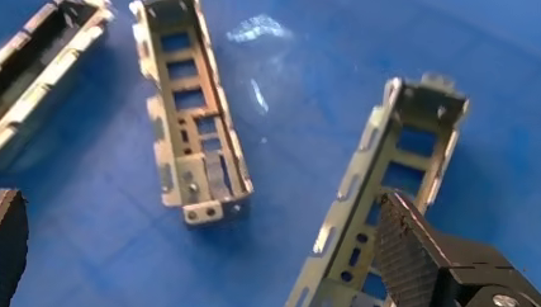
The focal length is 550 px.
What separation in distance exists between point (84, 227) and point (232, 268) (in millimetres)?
62

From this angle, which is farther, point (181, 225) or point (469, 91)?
point (469, 91)

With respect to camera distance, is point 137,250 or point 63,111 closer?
point 137,250

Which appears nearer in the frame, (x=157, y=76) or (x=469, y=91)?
(x=157, y=76)

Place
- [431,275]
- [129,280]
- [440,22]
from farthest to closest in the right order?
1. [440,22]
2. [129,280]
3. [431,275]

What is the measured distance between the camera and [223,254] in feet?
0.694

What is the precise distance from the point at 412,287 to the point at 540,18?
7.21 inches

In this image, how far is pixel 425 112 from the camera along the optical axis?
0.771 feet

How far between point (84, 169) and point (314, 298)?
0.113 m

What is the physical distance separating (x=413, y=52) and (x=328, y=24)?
4.3cm

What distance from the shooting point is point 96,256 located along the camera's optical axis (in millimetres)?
206

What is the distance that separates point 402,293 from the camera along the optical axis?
0.141 metres

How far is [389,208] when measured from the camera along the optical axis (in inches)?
6.03

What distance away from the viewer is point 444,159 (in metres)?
0.216

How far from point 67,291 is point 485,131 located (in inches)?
7.28

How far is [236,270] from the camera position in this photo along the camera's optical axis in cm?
20.8

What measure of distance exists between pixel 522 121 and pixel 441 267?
157 mm

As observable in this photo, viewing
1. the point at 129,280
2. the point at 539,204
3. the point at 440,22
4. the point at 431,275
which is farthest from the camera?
the point at 440,22

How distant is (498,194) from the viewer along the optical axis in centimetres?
23.5

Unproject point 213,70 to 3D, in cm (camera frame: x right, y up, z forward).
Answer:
(-2.5, 3.5, 23.7)

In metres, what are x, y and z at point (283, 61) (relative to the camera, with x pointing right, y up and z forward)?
(0.005, 0.044, 0.274)

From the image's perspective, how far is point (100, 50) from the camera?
272 millimetres

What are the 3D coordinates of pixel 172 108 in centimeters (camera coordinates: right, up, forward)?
(-4.2, 1.9, 23.4)
